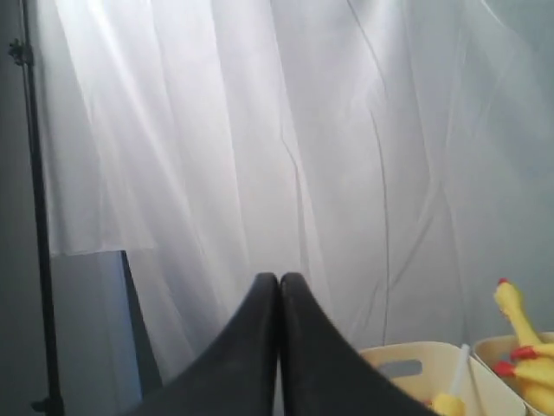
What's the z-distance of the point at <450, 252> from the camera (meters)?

That's 0.848 m.

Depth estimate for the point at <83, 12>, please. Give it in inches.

The depth is 34.6 in.

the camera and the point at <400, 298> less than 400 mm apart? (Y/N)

N

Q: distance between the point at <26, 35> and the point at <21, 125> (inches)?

It's about 6.9 in.

